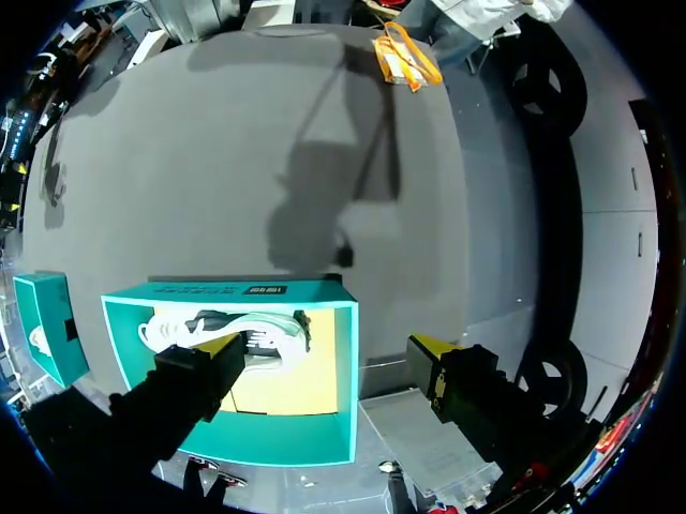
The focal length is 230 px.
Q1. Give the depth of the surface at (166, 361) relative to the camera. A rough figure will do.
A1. 6 cm

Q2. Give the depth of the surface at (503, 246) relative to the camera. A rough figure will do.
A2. 131 cm

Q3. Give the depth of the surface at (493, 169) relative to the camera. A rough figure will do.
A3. 127 cm

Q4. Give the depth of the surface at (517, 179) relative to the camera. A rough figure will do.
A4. 130 cm

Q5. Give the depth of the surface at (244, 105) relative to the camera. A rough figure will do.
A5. 34 cm

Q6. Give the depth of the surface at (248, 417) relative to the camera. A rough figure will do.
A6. 35 cm

